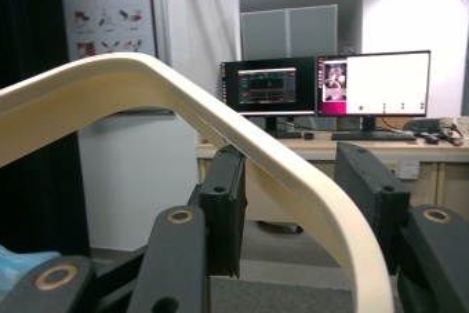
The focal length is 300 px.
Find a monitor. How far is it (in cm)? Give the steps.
Position in the image: (373, 84)
Opposite edges: (318, 95), (428, 88)
Size in the image = √((428 - 318)² + (95 - 88)²) = 110 px
True size ≈ 58.3 cm
Depth = focal length × true size / size in the image = 300 × 58.3 / 110 = 159.0 cm
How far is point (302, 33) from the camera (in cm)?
210.1
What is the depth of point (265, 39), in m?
2.17
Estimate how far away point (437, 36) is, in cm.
360.2
